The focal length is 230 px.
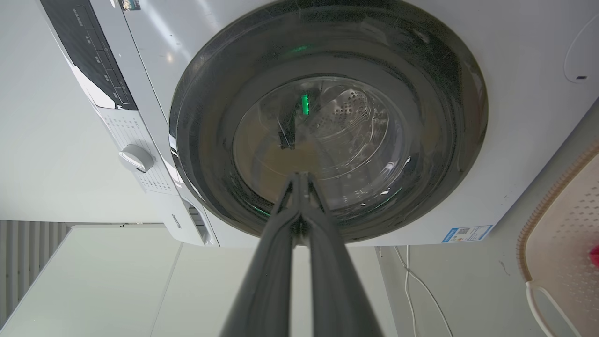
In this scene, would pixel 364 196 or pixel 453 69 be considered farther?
pixel 364 196

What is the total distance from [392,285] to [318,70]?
1287mm

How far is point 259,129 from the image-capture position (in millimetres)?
392

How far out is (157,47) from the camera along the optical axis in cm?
31.4

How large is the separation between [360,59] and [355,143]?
0.589ft

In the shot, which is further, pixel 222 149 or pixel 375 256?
pixel 375 256

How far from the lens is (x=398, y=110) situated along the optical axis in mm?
331

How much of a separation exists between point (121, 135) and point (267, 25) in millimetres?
349

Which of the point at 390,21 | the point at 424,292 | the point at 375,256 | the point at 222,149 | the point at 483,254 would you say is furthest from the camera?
the point at 375,256

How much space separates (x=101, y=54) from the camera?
336mm

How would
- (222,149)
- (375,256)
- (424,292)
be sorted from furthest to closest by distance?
(375,256)
(424,292)
(222,149)

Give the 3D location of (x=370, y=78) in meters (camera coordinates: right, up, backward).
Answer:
(0.094, 0.112, -0.297)

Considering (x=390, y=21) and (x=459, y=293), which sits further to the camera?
(x=459, y=293)

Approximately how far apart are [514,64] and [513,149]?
0.554ft

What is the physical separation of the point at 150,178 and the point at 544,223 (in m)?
0.71

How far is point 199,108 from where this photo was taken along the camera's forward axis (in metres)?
0.31

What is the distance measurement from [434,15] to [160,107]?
0.41m

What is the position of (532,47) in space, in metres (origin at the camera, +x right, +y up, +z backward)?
(0.319, 0.161, -0.296)

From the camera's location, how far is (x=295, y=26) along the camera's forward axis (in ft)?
0.83

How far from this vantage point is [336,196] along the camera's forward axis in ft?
1.65

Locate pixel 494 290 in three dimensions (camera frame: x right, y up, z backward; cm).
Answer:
(50.6, -32.1, -56.9)

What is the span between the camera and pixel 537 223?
1.169ft

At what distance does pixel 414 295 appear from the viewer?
99.2cm
